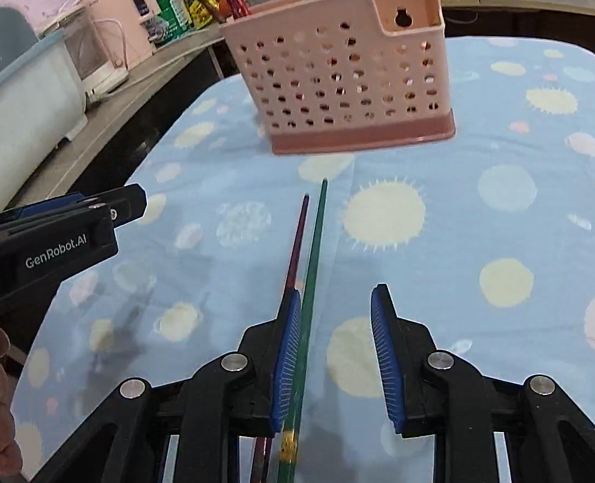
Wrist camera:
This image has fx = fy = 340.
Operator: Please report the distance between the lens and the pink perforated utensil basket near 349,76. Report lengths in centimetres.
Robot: About 25.1 cm.
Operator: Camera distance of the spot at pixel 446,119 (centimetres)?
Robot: About 26.4 cm.
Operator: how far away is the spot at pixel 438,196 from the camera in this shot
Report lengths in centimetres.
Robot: About 23.7 cm.
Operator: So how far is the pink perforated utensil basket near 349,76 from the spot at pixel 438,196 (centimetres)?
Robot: About 12.1 cm.
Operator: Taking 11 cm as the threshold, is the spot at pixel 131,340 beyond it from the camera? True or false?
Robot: True.
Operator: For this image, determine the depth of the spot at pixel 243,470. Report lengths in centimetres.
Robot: About 16.2 cm.
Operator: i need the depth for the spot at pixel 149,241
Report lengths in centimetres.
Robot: About 32.1 cm.
